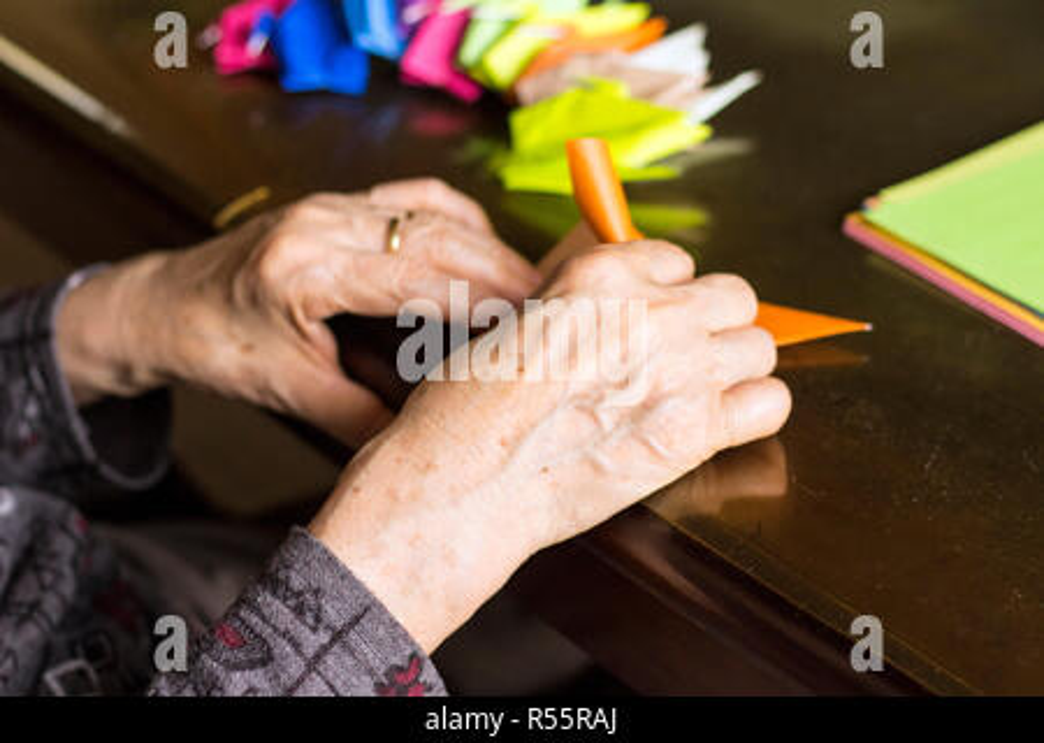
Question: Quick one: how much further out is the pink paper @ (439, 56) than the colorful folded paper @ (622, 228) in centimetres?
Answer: 13.2cm

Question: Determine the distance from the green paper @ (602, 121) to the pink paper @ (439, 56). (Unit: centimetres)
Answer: 8.8cm

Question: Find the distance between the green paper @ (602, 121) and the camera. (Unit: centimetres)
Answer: 68.8cm

